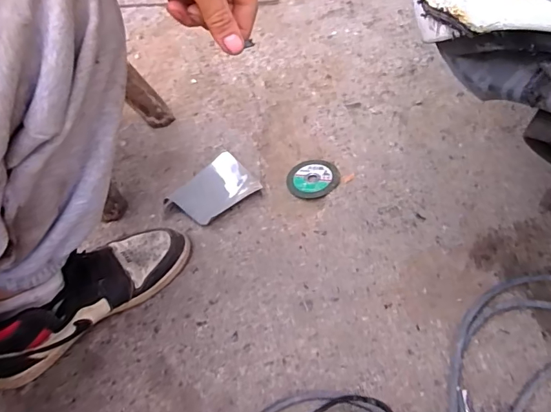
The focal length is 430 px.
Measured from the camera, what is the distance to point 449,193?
65.0 centimetres

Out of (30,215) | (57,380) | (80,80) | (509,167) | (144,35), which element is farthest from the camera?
(144,35)

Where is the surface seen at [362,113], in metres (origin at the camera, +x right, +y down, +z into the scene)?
(0.163, -0.173, 0.781)

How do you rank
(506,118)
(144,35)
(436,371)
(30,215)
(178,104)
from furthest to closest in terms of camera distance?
1. (144,35)
2. (178,104)
3. (506,118)
4. (436,371)
5. (30,215)

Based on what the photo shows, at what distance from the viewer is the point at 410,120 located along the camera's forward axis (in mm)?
773

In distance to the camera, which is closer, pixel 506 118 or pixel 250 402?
pixel 250 402

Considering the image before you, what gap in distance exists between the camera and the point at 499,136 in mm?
709

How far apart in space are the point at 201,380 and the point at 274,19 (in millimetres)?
822

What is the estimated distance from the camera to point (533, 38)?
228mm

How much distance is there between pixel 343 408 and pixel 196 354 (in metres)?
0.189

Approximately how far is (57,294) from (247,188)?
0.285 metres

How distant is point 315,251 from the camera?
2.036 ft

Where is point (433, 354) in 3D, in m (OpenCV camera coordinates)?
(0.192, 0.179, 0.515)

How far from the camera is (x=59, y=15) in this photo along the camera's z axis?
0.997 feet

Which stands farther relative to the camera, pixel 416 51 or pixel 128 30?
pixel 128 30

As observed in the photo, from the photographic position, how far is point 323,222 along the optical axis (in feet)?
2.137

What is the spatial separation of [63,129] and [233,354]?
33.5cm

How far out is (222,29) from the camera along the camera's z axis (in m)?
0.350

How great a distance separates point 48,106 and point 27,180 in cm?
7.3

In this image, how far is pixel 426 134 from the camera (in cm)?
74.4

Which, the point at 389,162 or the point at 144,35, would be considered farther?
the point at 144,35

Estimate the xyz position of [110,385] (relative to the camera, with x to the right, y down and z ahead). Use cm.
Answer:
(-19.4, 21.3, 54.5)

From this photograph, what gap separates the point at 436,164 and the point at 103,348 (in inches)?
21.79
